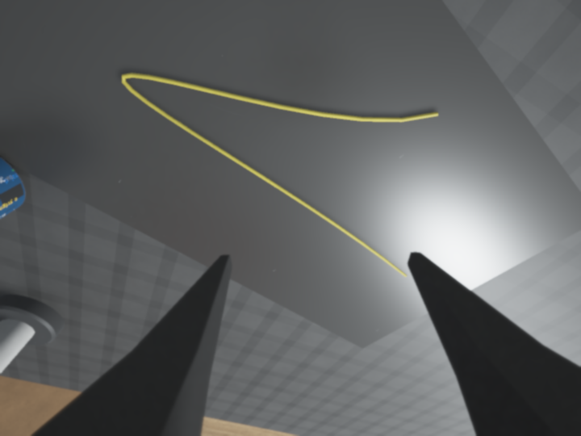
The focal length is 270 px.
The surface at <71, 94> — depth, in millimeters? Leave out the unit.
213

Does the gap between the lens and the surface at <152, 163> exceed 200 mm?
Yes

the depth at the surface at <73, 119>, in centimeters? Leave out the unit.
22

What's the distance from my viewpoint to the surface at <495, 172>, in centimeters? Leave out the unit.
24

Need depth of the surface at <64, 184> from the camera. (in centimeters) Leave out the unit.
26

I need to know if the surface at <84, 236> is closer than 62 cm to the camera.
Yes

